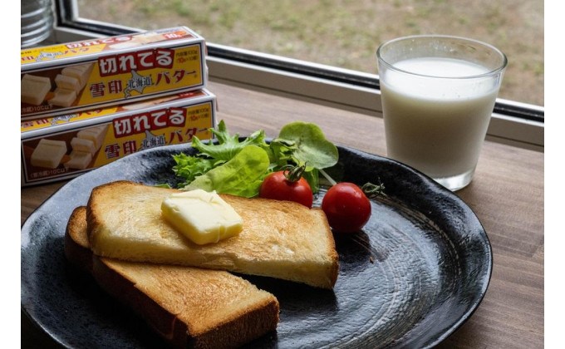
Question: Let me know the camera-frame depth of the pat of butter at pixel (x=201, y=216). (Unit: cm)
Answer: It's 46.7 cm away.

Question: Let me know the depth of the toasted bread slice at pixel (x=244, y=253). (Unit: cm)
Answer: It's 46.9 cm away.

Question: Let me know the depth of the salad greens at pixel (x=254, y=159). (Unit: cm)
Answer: It's 54.0 cm away.

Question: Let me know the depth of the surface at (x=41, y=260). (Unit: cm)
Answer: It's 47.8 cm away.

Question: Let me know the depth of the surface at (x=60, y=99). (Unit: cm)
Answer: It's 55.8 cm away.

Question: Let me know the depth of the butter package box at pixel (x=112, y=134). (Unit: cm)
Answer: It's 56.6 cm away.

